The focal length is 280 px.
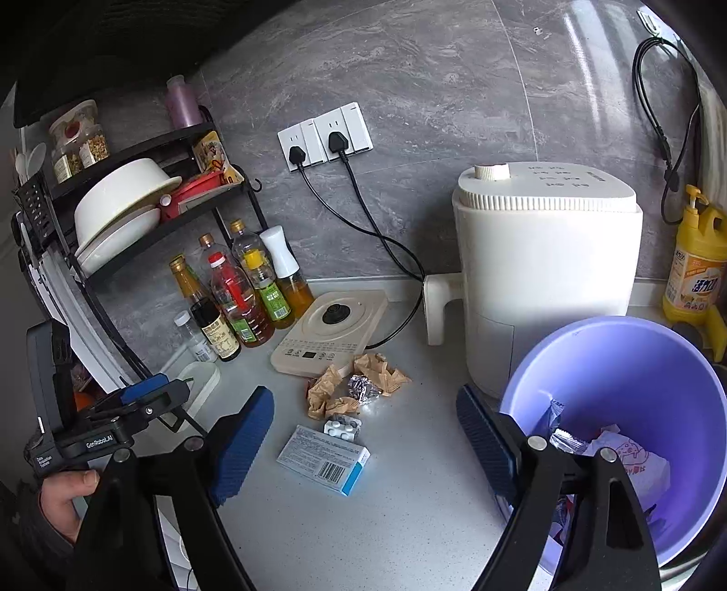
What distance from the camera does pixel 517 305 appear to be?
222 millimetres

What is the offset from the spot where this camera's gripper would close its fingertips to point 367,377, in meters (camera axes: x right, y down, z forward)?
(0.004, 0.050, 0.233)

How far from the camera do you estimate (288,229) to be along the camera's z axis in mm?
577

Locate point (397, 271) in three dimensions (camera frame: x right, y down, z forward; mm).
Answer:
(66, -78, 540)

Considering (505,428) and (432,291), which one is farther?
(432,291)

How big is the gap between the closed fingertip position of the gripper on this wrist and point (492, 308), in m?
0.170

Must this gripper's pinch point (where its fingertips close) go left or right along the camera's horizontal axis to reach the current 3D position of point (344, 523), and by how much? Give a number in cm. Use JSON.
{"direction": "left", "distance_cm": 2.3}

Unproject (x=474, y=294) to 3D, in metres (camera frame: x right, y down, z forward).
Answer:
(0.109, -0.017, 0.260)

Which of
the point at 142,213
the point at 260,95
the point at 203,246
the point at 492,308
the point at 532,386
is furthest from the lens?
the point at 203,246

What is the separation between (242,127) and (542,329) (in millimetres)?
621

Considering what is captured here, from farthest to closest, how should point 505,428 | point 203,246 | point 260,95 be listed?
point 203,246
point 260,95
point 505,428

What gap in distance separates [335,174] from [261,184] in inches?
6.12

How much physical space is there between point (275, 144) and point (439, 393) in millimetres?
525

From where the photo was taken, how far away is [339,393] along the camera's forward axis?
1.327ft

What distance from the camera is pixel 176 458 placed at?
6.3 centimetres

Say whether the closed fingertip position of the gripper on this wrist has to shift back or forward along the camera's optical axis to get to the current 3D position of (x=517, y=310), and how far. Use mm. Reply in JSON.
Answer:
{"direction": "forward", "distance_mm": 95}

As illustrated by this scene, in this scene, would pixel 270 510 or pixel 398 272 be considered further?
pixel 398 272

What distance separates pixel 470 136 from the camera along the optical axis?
1.088 ft

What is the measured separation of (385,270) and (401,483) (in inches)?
15.41

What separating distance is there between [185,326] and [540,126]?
2.476 feet

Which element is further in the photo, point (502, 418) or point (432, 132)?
point (432, 132)

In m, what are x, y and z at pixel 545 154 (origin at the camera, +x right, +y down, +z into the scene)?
(0.267, -0.231, 0.297)

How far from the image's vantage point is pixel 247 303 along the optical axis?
538 mm

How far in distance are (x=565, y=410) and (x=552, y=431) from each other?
2.6cm

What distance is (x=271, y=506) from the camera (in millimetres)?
275

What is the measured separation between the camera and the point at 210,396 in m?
0.481

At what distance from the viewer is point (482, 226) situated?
205 millimetres
